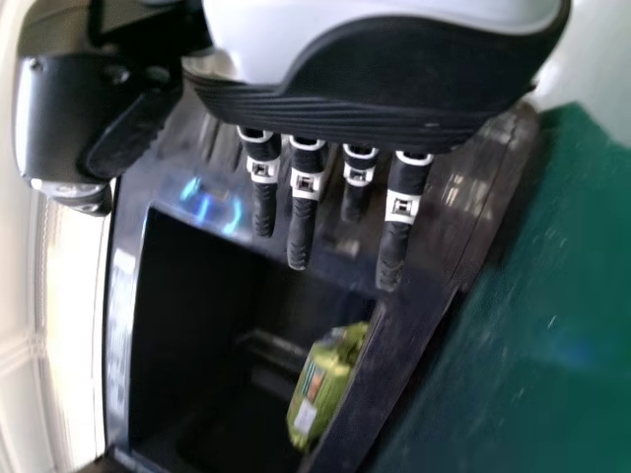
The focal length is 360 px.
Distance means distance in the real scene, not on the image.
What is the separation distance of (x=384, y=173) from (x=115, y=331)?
0.26m

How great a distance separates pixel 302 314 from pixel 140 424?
28.5cm

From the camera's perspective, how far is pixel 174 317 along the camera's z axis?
32.0 centimetres

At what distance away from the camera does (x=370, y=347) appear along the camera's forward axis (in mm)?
229

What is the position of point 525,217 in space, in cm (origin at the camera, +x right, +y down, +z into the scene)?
(10.2, 0.2, 17.1)

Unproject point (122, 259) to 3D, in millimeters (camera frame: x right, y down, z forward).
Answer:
(-158, 36, 248)

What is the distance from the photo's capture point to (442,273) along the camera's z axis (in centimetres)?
17.9

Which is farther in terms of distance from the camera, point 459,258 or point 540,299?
point 459,258

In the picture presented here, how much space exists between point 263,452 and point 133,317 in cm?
26.7

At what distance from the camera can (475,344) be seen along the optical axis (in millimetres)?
171

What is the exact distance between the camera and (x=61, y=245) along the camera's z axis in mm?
608

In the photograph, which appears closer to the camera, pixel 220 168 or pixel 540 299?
pixel 540 299

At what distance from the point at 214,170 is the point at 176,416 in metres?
0.36

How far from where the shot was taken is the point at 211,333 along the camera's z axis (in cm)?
41.7

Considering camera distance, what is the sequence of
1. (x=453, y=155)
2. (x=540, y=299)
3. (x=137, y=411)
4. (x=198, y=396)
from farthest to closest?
(x=198, y=396) > (x=137, y=411) > (x=453, y=155) > (x=540, y=299)

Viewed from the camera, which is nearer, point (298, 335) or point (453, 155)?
point (453, 155)

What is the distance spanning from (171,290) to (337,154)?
0.21 m

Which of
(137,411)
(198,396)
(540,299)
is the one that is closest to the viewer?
(540,299)

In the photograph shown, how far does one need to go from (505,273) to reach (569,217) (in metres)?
0.06

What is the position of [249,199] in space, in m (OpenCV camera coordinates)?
(-0.043, -0.007, 0.193)

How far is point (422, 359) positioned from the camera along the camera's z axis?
0.764 ft

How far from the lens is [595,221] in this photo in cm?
10.4

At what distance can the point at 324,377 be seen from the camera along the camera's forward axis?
292 mm
